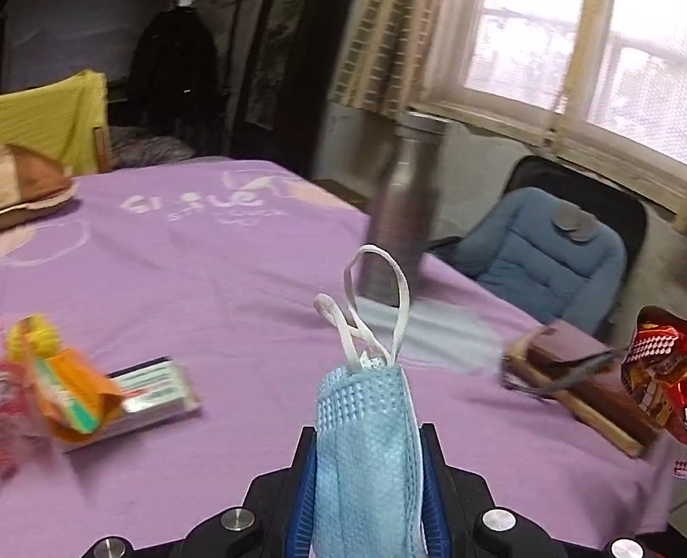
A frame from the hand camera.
Q: Calculate the distance from the flat silver-edged packet located at (x=159, y=392) to the spot at (x=128, y=153). Answer in a sentence.
A: A straight line from the flat silver-edged packet located at (x=159, y=392) to the spot at (x=128, y=153) would be 2.666 m long.
Q: Tell me if the folded light-blue surgical mask located at (x=366, y=478) is farther away than the flat silver-edged packet located at (x=159, y=392). Return a boolean.
A: false
Q: In this picture, how far from the camera is the purple bedspread located at (x=176, y=276)? Answer in a sentence.
A: Along the camera's viewing axis, the purple bedspread located at (x=176, y=276) is 0.455 m out.
